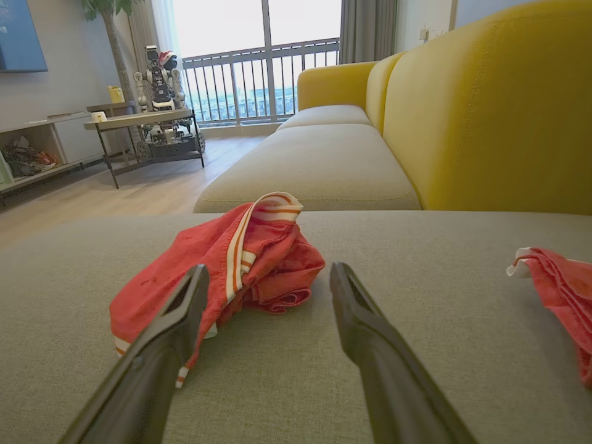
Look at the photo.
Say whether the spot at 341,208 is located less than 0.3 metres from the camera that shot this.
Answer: no
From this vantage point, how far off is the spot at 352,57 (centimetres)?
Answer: 347.2 centimetres
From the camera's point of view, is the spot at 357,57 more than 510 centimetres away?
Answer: no
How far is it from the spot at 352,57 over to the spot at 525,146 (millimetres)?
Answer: 3332 millimetres
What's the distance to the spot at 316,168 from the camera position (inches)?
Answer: 33.2 inches
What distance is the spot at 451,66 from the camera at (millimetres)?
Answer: 635 millimetres
